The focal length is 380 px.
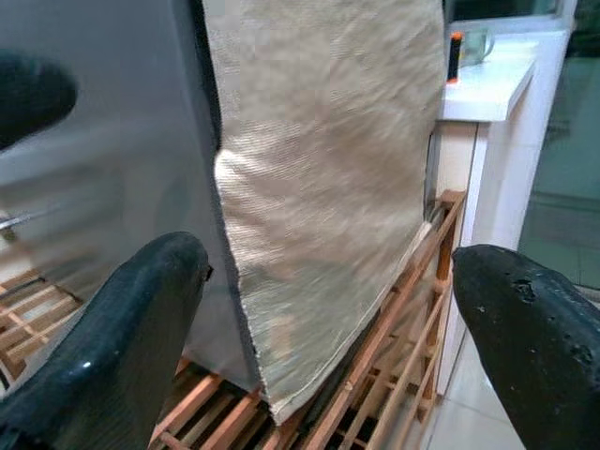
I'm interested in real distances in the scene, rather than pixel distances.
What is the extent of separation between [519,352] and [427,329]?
1.875 ft

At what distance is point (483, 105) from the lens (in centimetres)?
54.5

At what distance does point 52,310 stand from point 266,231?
1.422 feet

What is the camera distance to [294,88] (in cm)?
20.3

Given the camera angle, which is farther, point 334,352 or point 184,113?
point 334,352

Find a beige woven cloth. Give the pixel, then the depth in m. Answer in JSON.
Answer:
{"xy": [319, 187], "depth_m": 0.242}

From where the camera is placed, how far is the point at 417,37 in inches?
12.44

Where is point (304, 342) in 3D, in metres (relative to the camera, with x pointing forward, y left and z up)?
(0.276, -0.003, -0.090)

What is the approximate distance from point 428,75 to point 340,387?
30.0 centimetres

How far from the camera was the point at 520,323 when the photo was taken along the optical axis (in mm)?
72

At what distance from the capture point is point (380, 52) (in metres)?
0.263

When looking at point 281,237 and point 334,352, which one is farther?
point 334,352

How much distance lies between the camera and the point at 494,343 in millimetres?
81

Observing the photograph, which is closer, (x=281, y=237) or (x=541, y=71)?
(x=281, y=237)

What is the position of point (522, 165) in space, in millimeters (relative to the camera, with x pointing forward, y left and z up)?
(908, -541, 130)

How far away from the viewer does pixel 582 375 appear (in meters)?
0.060

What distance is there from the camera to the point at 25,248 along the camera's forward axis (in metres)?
0.556

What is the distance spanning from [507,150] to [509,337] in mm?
924
